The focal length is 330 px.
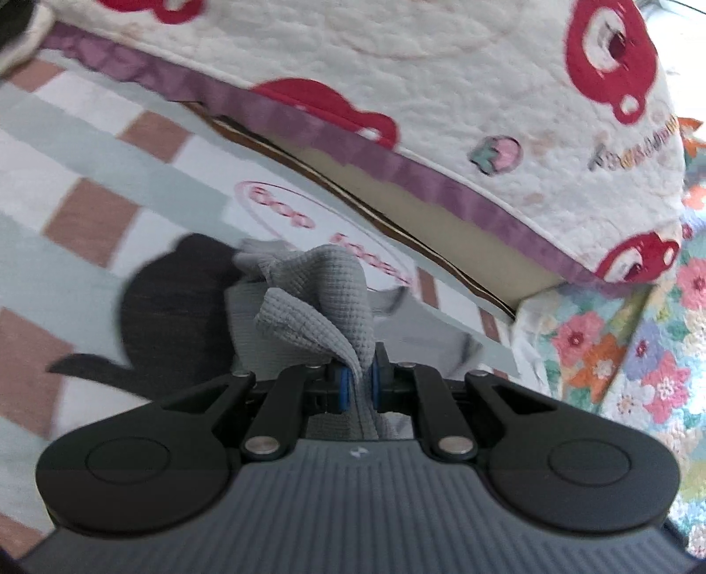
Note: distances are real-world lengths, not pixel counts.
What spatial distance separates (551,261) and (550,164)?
19.7cm

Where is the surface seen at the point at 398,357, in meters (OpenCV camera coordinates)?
(0.045, 0.092, 0.350)

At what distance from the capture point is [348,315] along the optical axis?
11.7cm

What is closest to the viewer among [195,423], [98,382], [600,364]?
[195,423]

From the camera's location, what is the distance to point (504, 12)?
0.27m

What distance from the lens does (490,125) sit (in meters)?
0.38

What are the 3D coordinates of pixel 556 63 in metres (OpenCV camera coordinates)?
(0.259, -0.272, 0.306)

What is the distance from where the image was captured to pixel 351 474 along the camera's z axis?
0.172ft

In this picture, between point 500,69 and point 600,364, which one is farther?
point 600,364

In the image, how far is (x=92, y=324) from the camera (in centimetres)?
16.6

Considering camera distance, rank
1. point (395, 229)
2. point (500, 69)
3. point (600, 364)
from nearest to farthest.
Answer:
point (500, 69) → point (395, 229) → point (600, 364)

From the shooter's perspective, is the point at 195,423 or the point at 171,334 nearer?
the point at 195,423

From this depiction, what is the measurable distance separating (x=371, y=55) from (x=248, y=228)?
0.24 meters

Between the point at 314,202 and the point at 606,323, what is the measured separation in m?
0.75

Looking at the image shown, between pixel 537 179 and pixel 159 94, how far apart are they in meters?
0.53

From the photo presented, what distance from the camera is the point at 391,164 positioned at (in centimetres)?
41.7

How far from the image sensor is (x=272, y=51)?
0.999 ft

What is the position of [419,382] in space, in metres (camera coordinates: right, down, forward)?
(0.018, 0.031, 0.091)

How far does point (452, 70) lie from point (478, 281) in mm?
424

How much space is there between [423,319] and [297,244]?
188 millimetres

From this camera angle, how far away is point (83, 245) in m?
0.18

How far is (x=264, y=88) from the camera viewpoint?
0.33 meters

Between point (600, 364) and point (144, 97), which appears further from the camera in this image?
point (600, 364)
